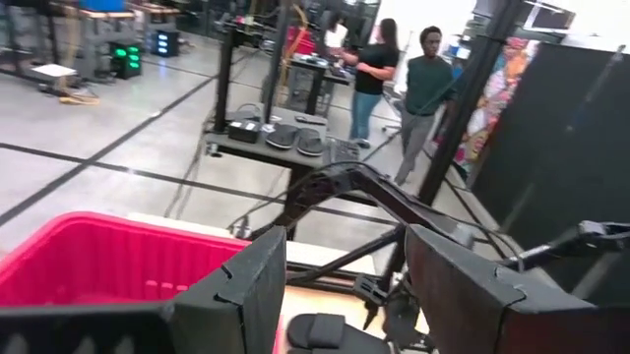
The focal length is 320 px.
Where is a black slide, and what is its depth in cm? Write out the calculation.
Location: (309, 138)
Endpoints: (297, 142), (322, 142)
Size in pixels = 322 − 297 = 25 px
Actual size ≈ 10.6 cm
Depth = focal length × actual size ÷ size in pixels = 320 × 10.6 ÷ 25 = 135.7 cm
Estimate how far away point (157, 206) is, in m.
2.288
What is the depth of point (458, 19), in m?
4.513
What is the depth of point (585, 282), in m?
2.246
